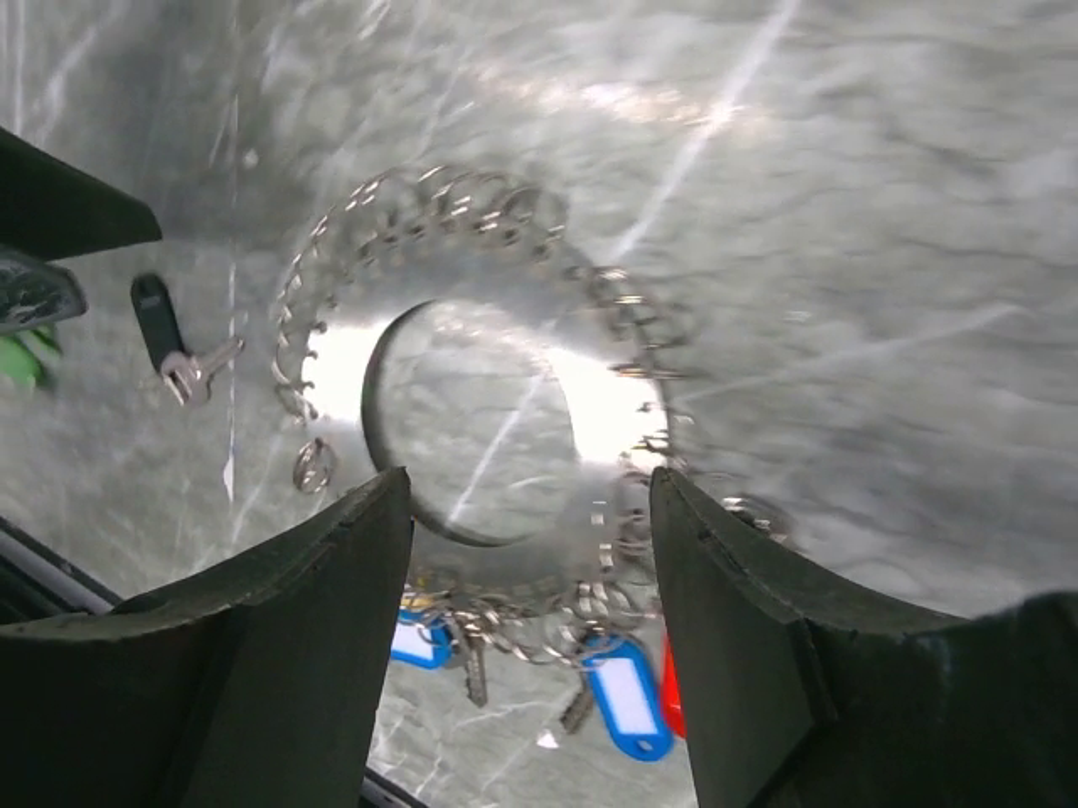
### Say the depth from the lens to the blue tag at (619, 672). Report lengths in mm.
Depth: 222 millimeters.

